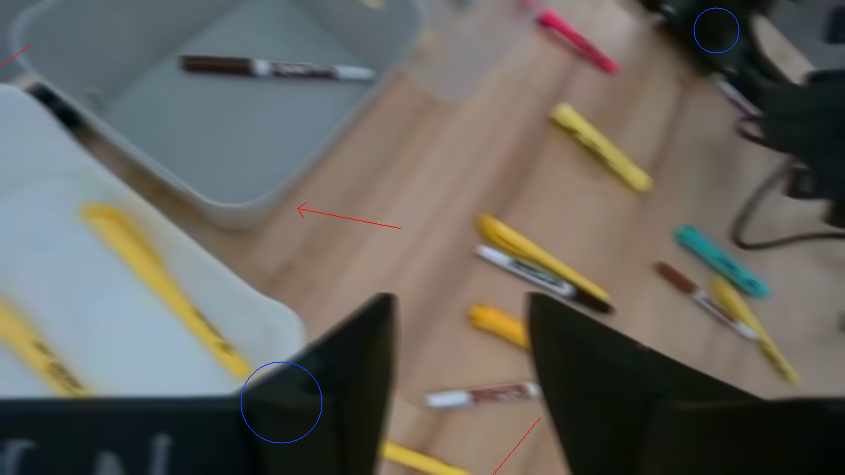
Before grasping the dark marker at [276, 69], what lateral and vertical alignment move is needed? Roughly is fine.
0.12 meters left, 0.07 meters up
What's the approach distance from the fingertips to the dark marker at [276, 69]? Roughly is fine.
0.24 meters
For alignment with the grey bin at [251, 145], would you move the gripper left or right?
left
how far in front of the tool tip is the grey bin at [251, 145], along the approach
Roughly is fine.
0.21 meters
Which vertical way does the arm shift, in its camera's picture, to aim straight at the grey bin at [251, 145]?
up
